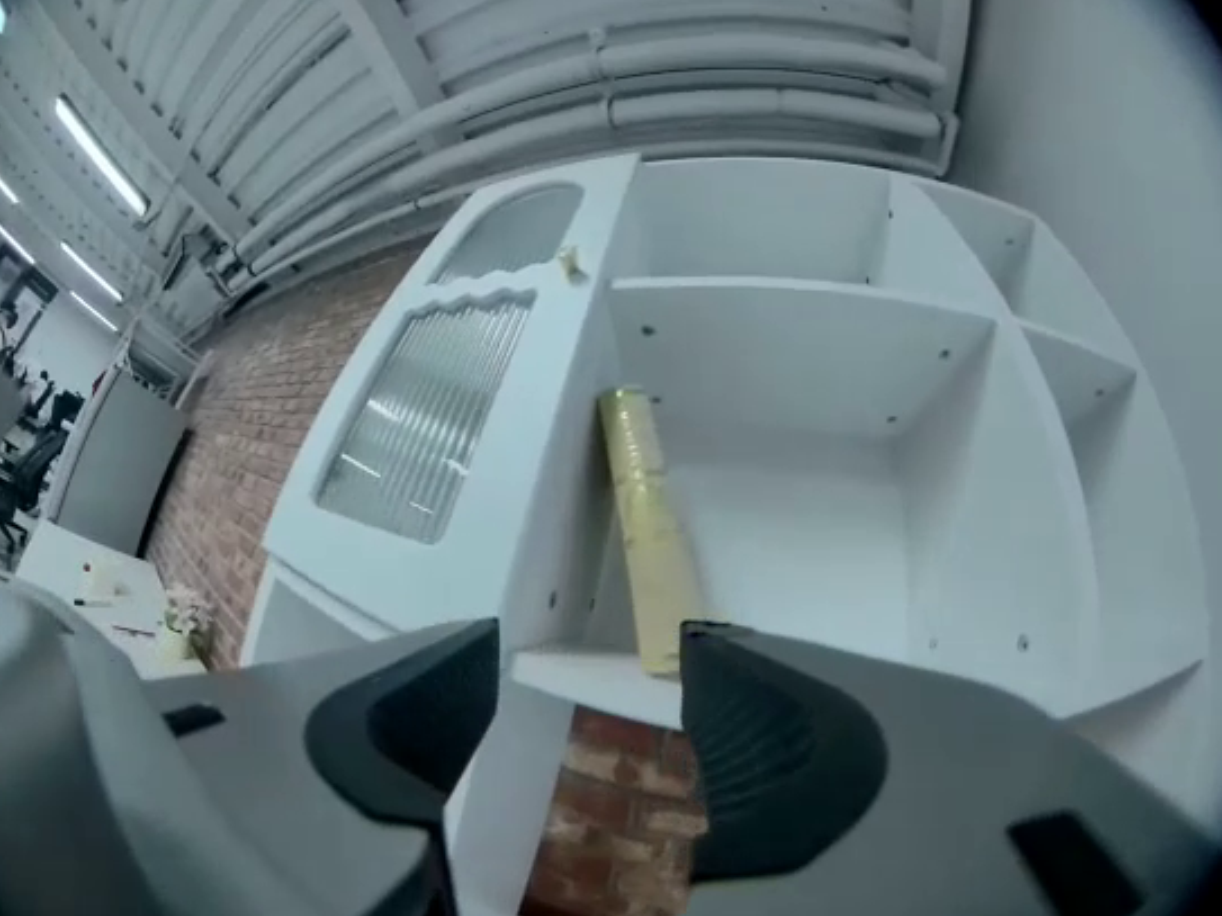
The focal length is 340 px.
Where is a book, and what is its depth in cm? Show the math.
Location: (642, 530)
Edges: (619, 538), (681, 528)
Span in pixels = √((681 - 619)² + (538 - 528)²) = 63 px
Real span ≈ 4.6 cm
Depth = focal length · real span / span in pixels = 340 · 4.6 / 63 = 24.8 cm
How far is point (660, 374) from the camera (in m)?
0.397
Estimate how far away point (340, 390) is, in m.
0.334
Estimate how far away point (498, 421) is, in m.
0.243
